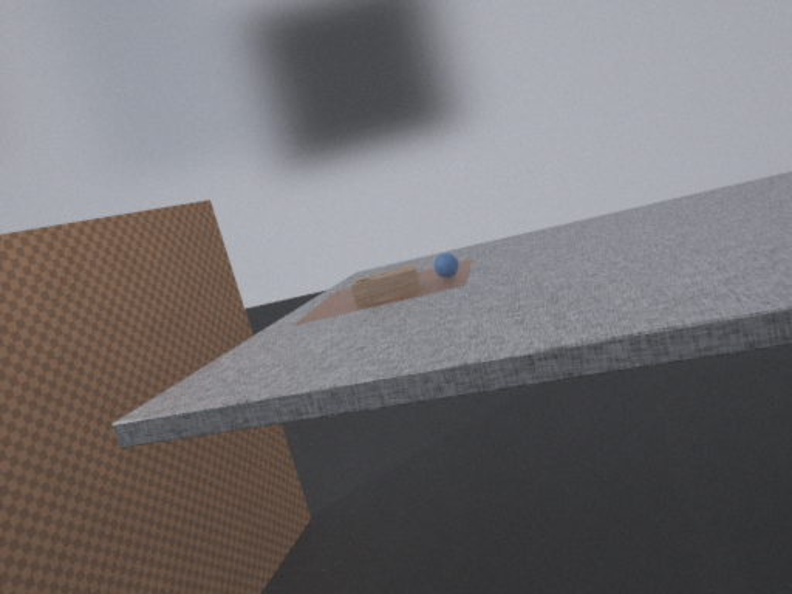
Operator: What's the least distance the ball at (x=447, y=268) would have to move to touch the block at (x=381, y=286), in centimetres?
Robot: 3 centimeters.
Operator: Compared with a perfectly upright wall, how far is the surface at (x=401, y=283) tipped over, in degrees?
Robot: 0°.
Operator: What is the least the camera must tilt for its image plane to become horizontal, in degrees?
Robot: 80°.
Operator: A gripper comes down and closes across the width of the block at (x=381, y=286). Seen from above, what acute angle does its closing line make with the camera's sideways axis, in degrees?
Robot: 88°.
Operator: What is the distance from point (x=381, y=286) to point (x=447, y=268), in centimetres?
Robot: 11 centimeters.
